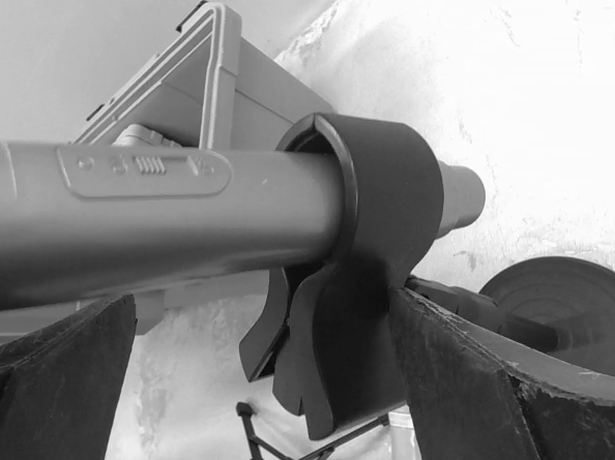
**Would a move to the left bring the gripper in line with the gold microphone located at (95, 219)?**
yes

